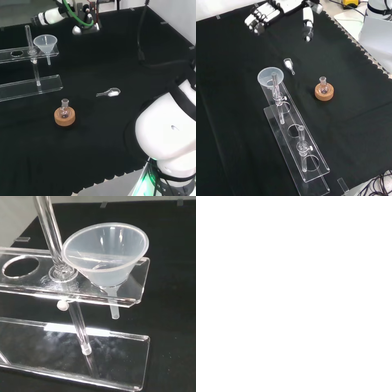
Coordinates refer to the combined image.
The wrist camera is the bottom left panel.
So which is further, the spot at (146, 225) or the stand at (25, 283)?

The spot at (146, 225)

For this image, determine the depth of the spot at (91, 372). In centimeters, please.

39.4 cm

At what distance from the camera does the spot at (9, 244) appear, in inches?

30.0 in

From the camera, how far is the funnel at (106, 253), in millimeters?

293 mm

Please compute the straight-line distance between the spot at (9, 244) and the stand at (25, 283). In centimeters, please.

52.4 cm

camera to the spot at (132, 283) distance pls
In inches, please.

10.5 in

